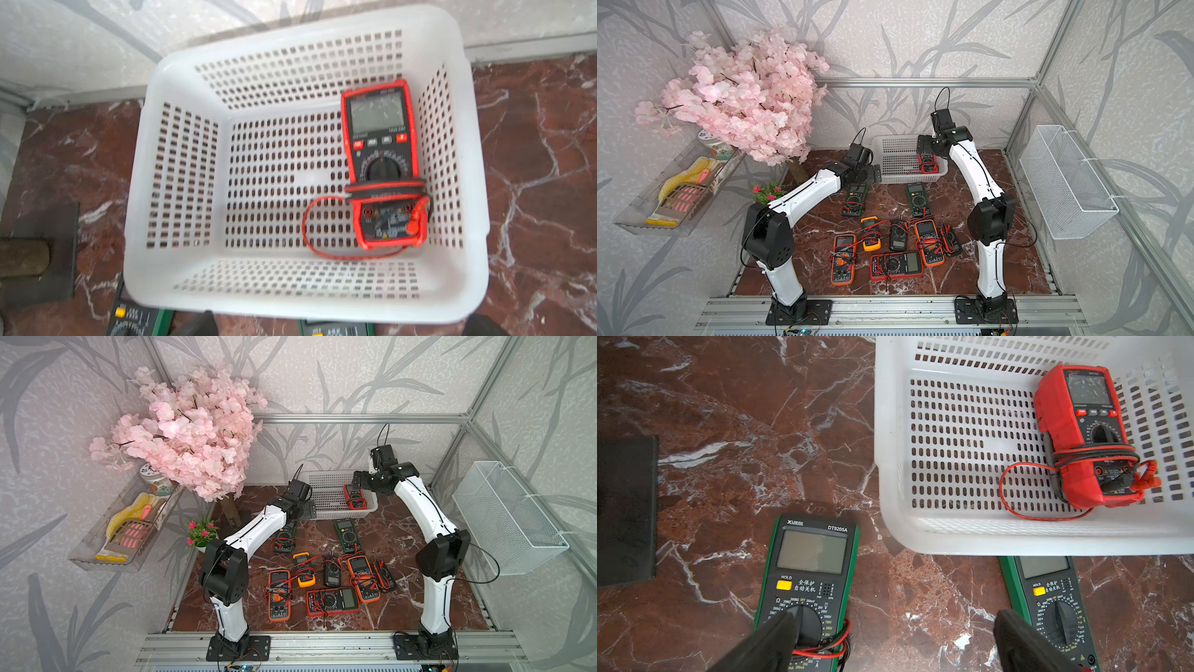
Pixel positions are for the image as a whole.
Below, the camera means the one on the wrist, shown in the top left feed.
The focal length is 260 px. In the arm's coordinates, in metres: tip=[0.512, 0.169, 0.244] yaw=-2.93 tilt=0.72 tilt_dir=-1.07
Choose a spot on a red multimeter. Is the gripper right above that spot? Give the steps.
Red multimeter: pixel (381, 149)
Going straight down, the gripper lands at: (383, 267)
Error right in the picture: about 0.002 m
Error up in the picture: about 0.115 m
Picture right, in the arm's axes = (cos(yaw), sin(yaw)) = (cos(-2.93), sin(-2.93)) = (-0.978, -0.210)
Picture up, in the arm's axes = (-sin(yaw), cos(yaw)) = (0.210, -0.978)
Move = error right * picture right + error up * picture up = 0.002 * (-0.978, -0.210) + 0.115 * (0.210, -0.978) = (0.022, -0.113) m
Target = tip + move = (0.512, 0.169) + (0.022, -0.113) = (0.534, 0.056) m
Distance to move = sqrt(0.022^2 + (-0.113)^2) = 0.115 m
Lined up (within 0.02 m)? 0.115 >= 0.02, so no
